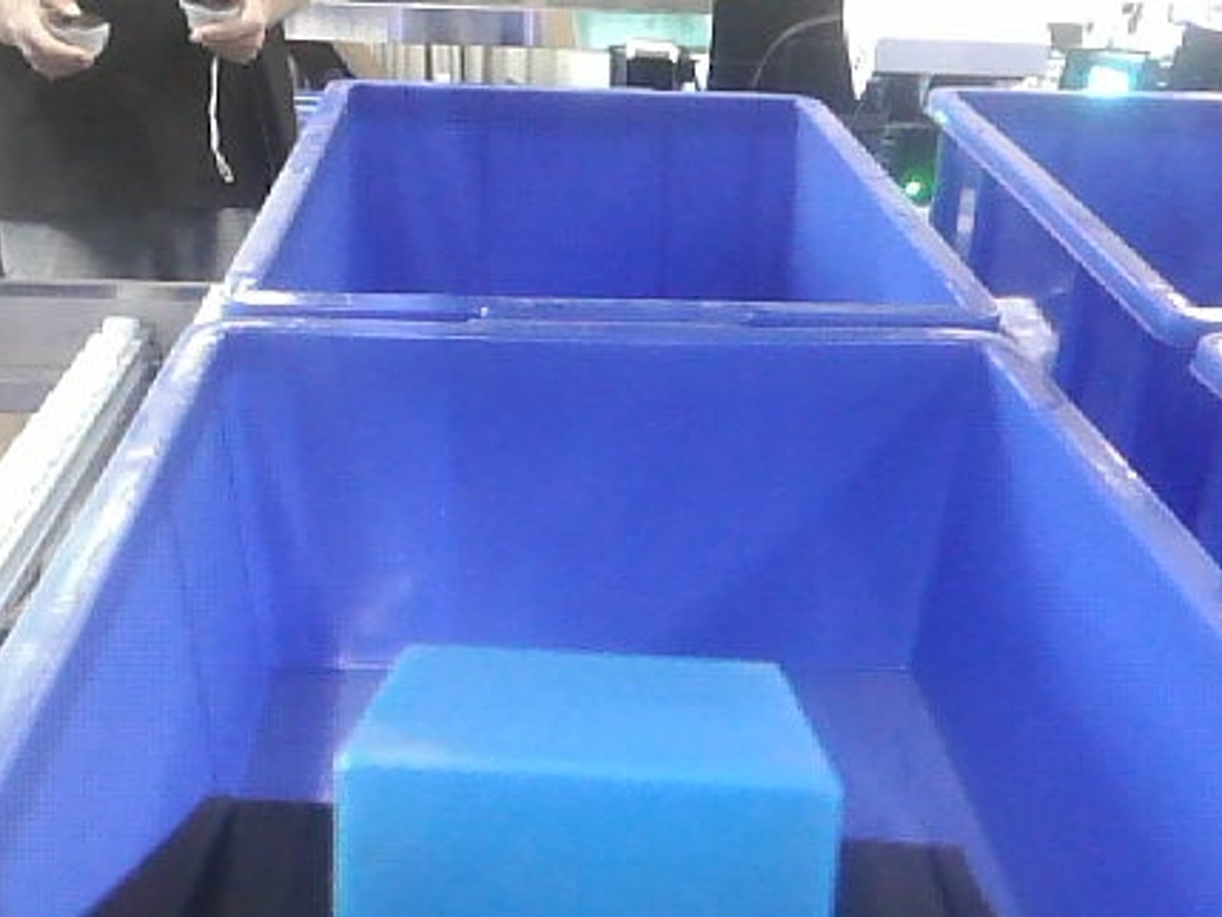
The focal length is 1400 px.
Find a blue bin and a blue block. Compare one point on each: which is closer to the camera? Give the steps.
Blue bin: at (425, 200), depth ≈ 100.4 cm
Blue block: at (591, 841), depth ≈ 9.3 cm
Compare the depths: 9.3 < 100.4
Closer to the camera: blue block
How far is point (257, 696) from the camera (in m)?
0.613
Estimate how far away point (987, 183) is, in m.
0.875
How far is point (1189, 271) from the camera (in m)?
1.044
